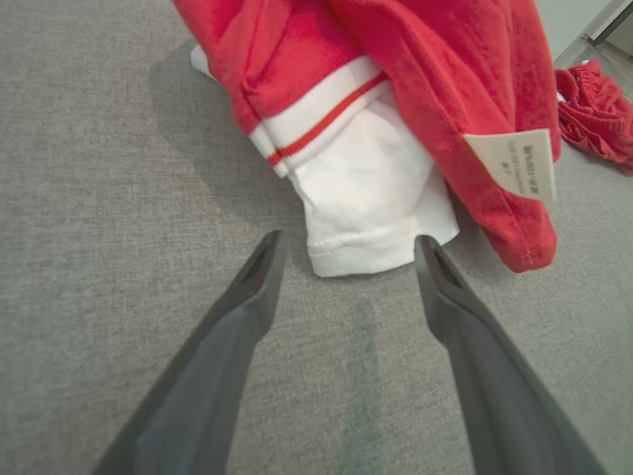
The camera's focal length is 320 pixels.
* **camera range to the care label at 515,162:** 9.8 centimeters
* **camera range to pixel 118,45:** 14.3 centimeters
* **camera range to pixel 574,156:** 28.1 centimeters
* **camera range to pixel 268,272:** 8.3 centimeters
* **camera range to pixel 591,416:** 15.0 centimeters
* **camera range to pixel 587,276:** 19.4 centimeters
